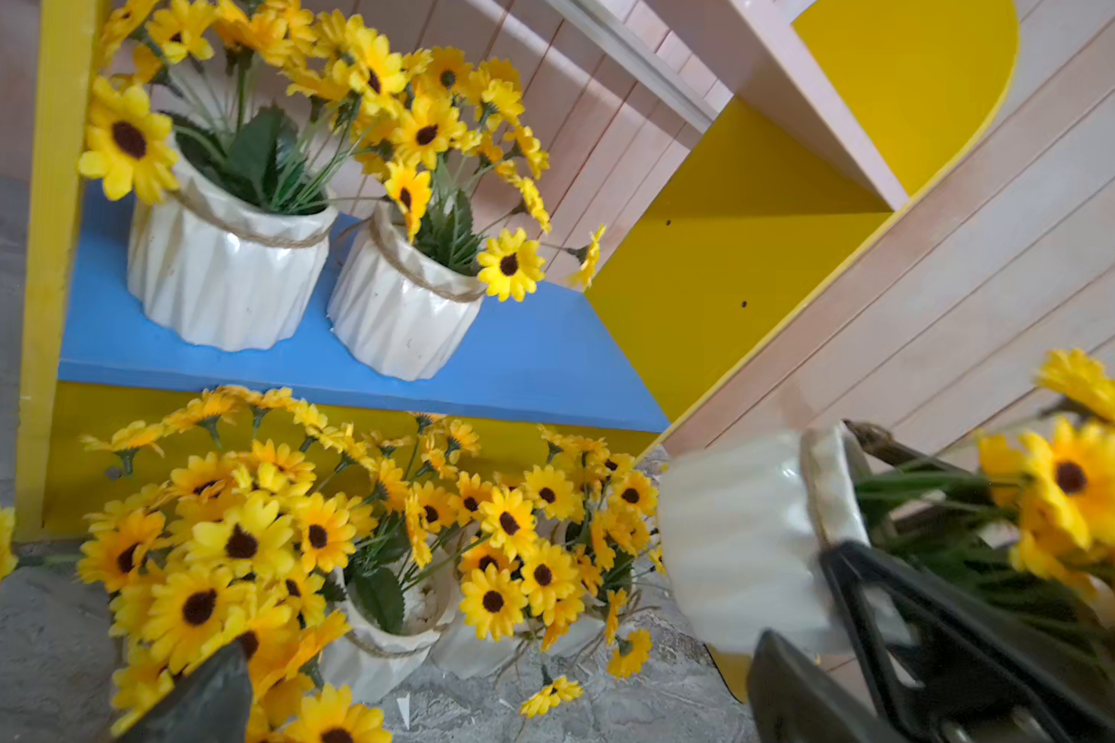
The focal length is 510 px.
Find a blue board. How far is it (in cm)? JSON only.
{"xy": [539, 365], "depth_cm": 44.6}
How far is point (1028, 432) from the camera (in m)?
0.168
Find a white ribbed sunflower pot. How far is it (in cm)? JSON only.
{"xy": [404, 309], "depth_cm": 29.8}
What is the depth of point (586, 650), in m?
0.453
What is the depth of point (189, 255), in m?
0.234
